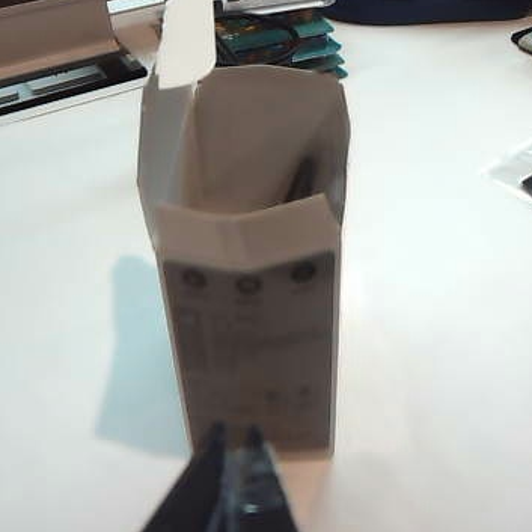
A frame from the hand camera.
What's the pen holder near x=243, y=163's width? Answer: 7.5 cm.
Figure out the length of the pen holder near x=243, y=163. Answer: 18.6 cm.
